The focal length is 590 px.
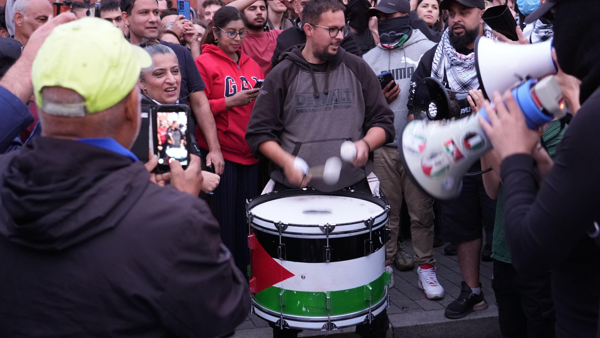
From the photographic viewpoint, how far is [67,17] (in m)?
1.97

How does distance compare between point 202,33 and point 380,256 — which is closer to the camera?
point 380,256

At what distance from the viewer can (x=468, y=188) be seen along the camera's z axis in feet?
13.6

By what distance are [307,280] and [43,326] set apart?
6.24 feet

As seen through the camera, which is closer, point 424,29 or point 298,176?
point 298,176

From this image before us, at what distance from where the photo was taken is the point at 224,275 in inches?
55.6

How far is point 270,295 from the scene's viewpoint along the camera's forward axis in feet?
10.5

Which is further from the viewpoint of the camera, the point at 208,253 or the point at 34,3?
the point at 34,3

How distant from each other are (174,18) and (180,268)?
19.9ft

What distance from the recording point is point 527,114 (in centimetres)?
162

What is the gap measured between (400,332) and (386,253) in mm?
807

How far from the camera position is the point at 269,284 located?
126 inches

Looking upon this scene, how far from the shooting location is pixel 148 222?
131 centimetres

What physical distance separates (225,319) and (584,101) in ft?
3.91

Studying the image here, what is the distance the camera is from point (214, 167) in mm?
4574

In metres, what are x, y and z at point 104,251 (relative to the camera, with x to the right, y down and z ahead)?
(-0.43, 0.18, 1.29)

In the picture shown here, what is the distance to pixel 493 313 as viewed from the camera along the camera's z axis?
14.0ft

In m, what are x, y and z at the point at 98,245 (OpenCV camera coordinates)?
(-0.44, 0.17, 1.29)

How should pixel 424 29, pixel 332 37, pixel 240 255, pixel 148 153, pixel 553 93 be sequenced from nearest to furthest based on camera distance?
pixel 553 93 < pixel 148 153 < pixel 332 37 < pixel 240 255 < pixel 424 29

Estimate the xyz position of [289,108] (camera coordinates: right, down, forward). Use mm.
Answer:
(-68, -403, 3939)

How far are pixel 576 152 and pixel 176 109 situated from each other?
1308 millimetres

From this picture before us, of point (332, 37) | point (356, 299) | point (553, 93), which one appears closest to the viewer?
point (553, 93)

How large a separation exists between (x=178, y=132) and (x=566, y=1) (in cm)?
126
